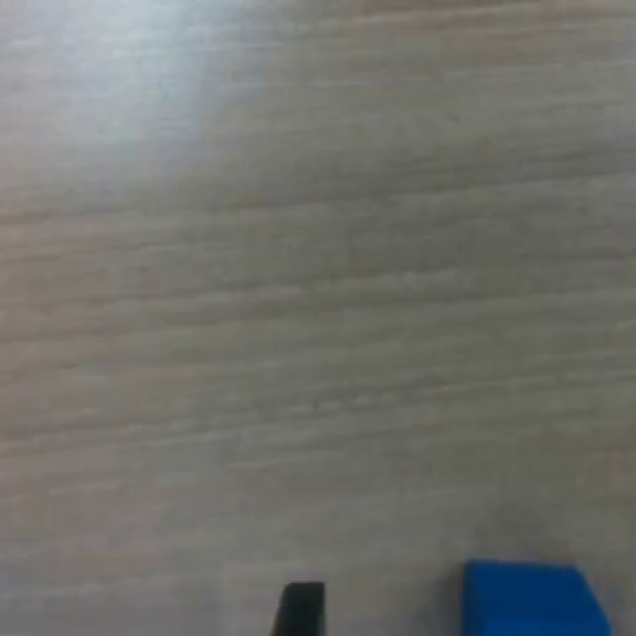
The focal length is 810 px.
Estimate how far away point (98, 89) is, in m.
0.170
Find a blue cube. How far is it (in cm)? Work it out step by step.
Position in the image: (531, 600)
Opposite edges: (461, 597), (595, 597)
Size in pixels = 595 - 461 = 134 px
Real size ≈ 2.9 cm
Depth = focal length × real size / size in pixels = 810 × 2.9 / 134 = 17.5 cm
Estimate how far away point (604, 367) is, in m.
0.179
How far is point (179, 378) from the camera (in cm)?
17.6
